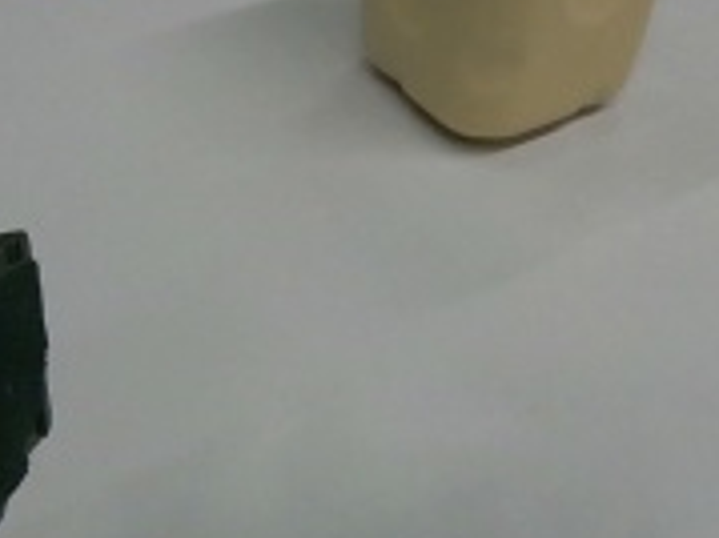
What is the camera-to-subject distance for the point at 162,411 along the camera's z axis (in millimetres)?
224

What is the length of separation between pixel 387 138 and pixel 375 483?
0.134 m

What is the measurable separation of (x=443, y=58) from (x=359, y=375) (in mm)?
110

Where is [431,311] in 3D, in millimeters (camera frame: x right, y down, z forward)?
(21, 12, 250)

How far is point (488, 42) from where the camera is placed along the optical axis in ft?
0.875

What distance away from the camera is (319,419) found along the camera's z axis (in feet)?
0.733

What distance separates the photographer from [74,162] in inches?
11.40

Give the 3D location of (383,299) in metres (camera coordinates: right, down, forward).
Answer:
(0.007, 0.009, 0.253)

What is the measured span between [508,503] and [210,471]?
2.82 inches

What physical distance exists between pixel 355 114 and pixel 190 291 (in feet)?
0.325

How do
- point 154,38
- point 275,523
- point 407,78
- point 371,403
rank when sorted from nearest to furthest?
point 275,523 < point 371,403 < point 407,78 < point 154,38

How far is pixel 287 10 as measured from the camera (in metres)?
0.361

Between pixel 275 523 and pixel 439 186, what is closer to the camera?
pixel 275 523

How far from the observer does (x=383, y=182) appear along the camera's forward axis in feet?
0.946

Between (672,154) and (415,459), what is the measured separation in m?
0.158

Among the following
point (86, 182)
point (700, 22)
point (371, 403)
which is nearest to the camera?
point (371, 403)

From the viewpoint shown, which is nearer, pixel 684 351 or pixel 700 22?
pixel 684 351

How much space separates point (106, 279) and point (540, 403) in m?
0.127

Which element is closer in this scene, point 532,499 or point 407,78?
point 532,499

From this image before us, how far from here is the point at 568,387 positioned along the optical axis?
0.767 ft

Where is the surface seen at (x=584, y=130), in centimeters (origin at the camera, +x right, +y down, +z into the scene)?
(8.2, -5.0, 31.3)

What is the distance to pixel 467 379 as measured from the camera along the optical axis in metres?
0.234

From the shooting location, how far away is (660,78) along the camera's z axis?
1.111 ft
